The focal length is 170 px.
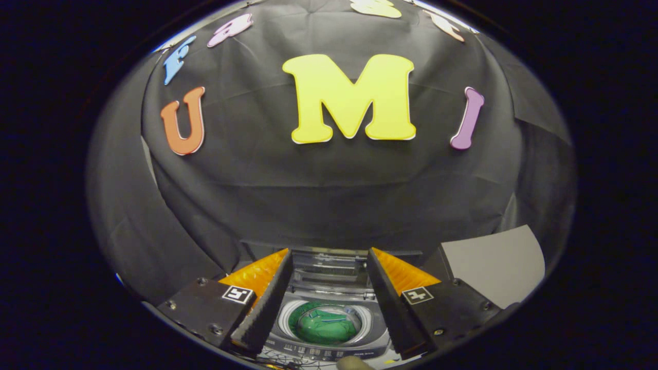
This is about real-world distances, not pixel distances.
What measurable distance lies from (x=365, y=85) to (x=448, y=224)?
0.725 m

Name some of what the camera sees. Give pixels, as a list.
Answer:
- green clothes [324, 322]
- raised lid [329, 268]
- washing machine [329, 345]

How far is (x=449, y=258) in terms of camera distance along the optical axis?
21.0 centimetres

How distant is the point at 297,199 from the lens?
0.565 meters

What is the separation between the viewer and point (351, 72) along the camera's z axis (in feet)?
1.089

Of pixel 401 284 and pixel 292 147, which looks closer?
pixel 401 284

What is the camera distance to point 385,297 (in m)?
0.079

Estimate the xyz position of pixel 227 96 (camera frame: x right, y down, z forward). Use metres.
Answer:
(-0.337, -0.332, 0.363)

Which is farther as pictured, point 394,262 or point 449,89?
point 449,89

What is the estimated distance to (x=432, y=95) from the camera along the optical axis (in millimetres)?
355

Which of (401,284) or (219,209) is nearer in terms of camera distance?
(401,284)

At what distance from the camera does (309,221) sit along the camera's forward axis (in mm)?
617

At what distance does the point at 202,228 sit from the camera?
67.9 centimetres

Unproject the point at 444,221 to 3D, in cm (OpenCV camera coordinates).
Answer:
(49.9, 17.5, 60.6)

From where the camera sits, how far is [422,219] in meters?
0.607

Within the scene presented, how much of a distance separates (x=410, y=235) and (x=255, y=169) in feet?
2.266

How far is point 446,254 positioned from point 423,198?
1.231 feet

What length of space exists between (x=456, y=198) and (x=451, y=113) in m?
0.394
